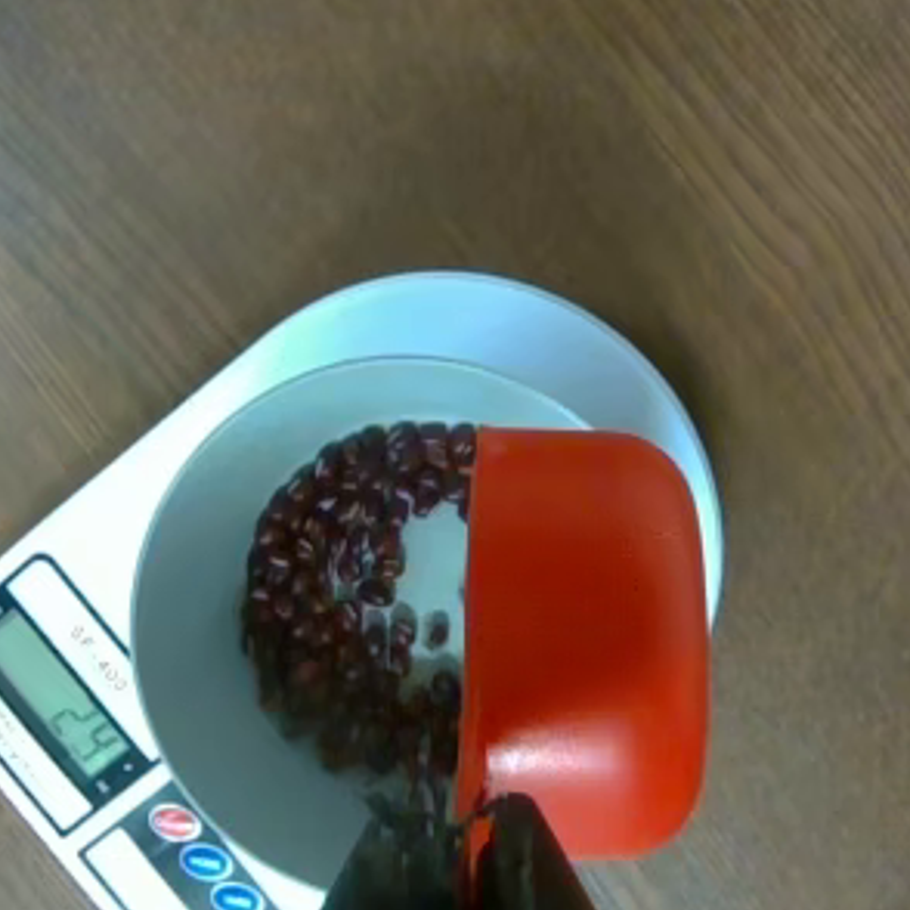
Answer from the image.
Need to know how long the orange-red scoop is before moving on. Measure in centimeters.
5.2cm
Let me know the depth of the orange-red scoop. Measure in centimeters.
11.5cm
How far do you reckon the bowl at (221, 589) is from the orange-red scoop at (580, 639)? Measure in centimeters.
15.5cm
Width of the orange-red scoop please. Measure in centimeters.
2.9cm
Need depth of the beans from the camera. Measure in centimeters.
25.9cm
